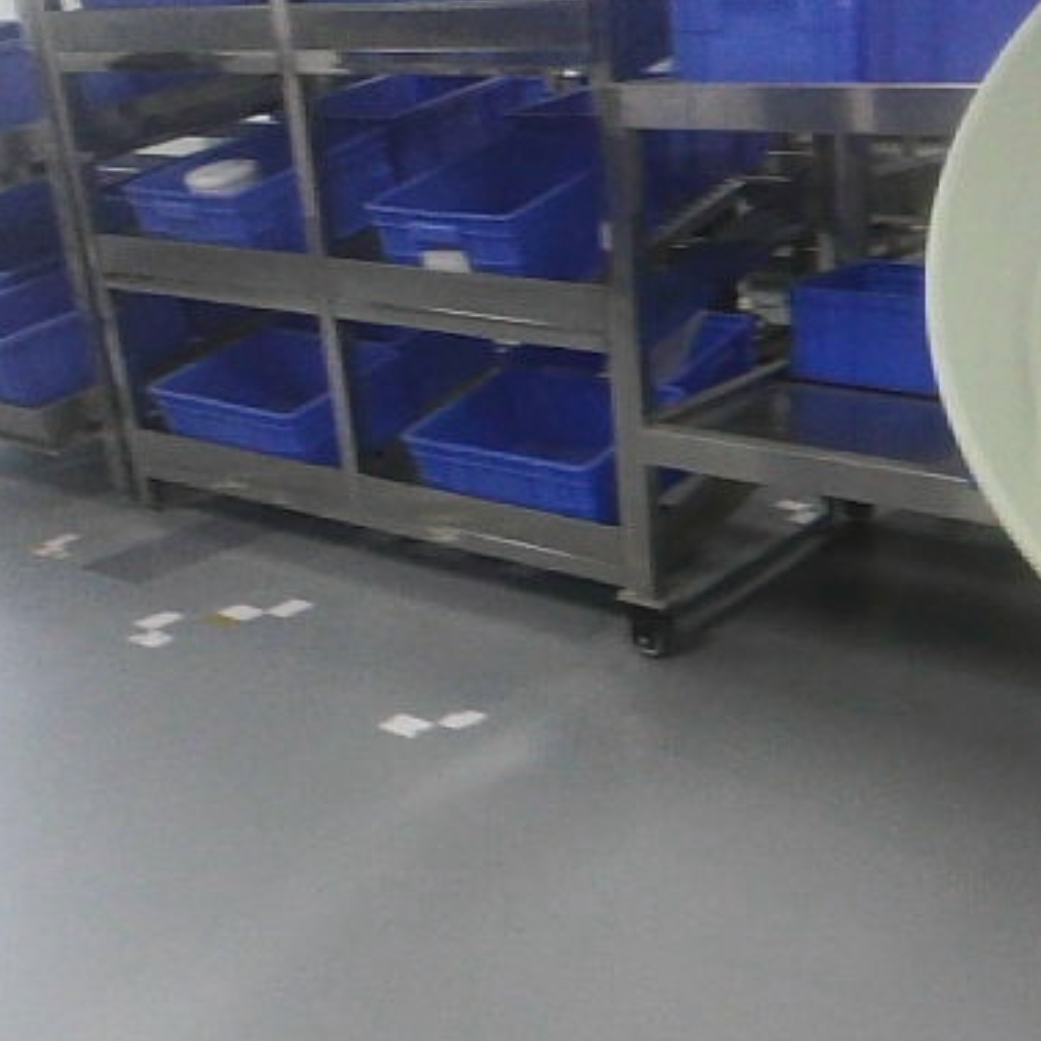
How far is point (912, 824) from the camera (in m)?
1.77
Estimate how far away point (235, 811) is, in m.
1.86
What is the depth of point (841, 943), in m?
1.54
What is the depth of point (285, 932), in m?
1.58
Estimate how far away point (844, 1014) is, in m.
1.44
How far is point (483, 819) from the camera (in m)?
1.80
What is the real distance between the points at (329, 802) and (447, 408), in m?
1.04
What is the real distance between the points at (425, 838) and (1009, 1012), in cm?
78.0
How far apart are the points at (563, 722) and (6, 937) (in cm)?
78.2
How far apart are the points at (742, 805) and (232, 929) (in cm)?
66.4
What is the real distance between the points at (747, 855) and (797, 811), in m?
0.12
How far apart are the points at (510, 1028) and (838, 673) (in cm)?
94.1
